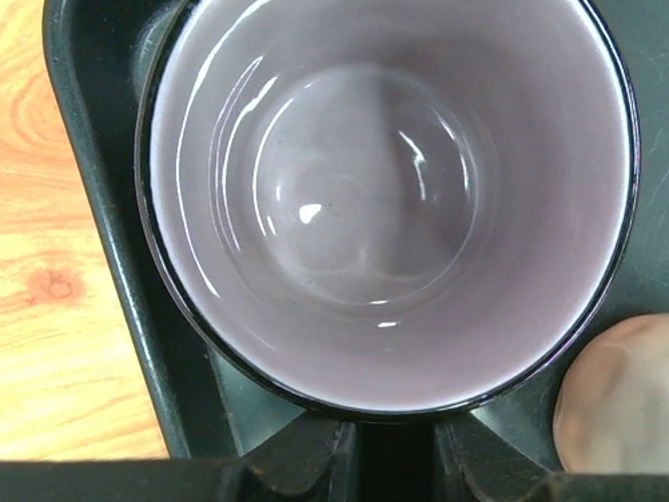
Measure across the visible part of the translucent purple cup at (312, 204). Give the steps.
Physical span ≈ 9.1 cm
Endpoints: (139, 204), (633, 204)
Span in the image = 633 - 139 = 494 px
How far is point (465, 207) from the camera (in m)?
0.137
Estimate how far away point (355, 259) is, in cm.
13.8
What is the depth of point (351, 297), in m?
0.137
